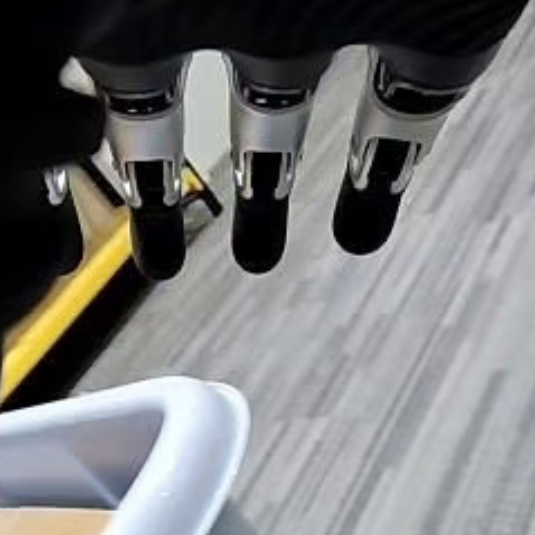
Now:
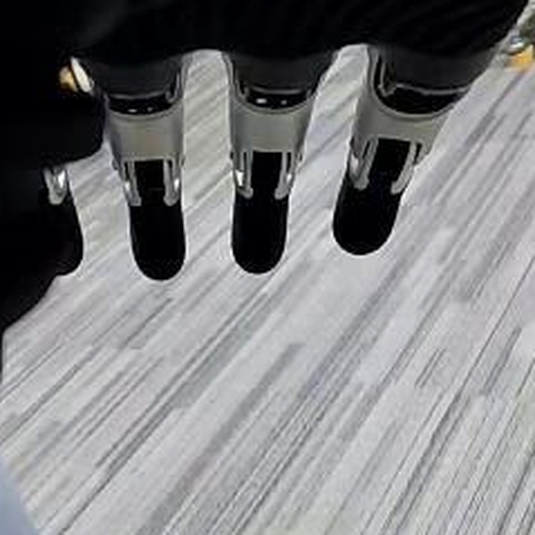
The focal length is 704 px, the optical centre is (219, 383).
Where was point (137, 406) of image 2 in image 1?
[348, 470]
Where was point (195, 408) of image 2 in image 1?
[410, 461]
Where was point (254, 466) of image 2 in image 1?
[495, 512]
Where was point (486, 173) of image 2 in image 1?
out of view
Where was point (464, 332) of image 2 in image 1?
out of view
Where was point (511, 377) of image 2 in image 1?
out of view
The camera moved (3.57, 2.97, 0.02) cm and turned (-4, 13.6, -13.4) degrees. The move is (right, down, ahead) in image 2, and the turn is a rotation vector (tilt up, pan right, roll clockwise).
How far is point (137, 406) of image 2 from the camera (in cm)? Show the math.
In image 1: (348, 470)
Lens distortion: small
Without the rotation = (348, 470) rotated by (4, -13.6, 13.4) degrees = (163, 428)
Disparity in x = 163 - 137 = 26 px
Pixels from centre = 163 - 219 = -56 px
Depth = (focal length × move right - pixels from centre × move ahead) / disparity = (704 × 3.57 - (-56) × 0.02) / 26 = (2513.28 - (-1.12)) / 26 = 2514.4 / 26 = 96.7 cm
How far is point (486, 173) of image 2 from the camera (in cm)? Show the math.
In image 1: out of view, so can't triangulate
Estimated depth ≈ 112.5 cm
